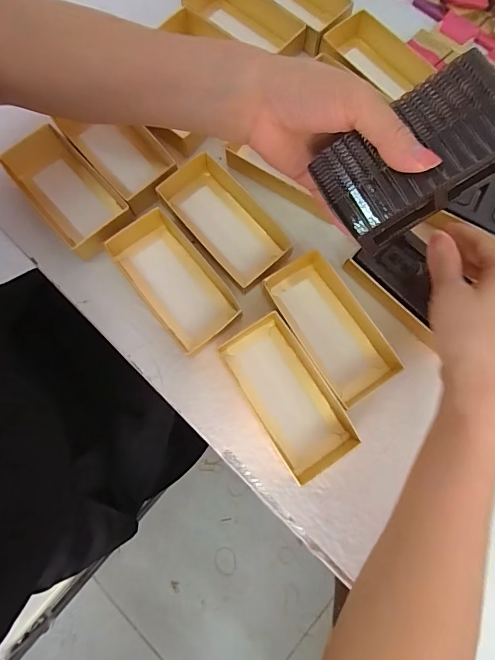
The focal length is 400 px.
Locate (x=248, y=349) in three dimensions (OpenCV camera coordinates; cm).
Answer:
(0.0, 1.3, 33.6)

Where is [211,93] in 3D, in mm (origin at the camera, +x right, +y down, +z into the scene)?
(-22, -146, 230)

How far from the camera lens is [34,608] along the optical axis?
0.590 metres

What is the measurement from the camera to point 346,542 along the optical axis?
12.45 inches

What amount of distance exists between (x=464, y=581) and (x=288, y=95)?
281mm

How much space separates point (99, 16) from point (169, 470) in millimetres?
575

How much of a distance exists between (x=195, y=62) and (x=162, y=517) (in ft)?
3.280

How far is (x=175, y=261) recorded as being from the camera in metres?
0.349

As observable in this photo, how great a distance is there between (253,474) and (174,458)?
0.346 metres

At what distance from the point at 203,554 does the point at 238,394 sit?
812mm

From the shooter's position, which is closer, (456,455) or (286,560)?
(456,455)

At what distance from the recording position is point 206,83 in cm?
22.6

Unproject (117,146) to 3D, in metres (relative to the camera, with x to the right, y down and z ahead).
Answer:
(-0.122, -0.175, 0.360)

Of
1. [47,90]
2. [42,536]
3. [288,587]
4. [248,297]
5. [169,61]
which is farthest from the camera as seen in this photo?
[288,587]

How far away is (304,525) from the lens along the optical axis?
319 mm

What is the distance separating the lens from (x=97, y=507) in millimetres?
463

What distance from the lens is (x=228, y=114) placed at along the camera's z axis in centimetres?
24.0

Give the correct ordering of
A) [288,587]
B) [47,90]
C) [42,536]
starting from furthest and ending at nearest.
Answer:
1. [288,587]
2. [42,536]
3. [47,90]

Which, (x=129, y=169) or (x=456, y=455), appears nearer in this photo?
(x=456, y=455)

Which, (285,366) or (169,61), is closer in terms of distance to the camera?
(169,61)

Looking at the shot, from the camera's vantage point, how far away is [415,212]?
0.255m

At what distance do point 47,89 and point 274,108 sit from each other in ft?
0.537

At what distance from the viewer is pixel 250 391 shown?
332 millimetres
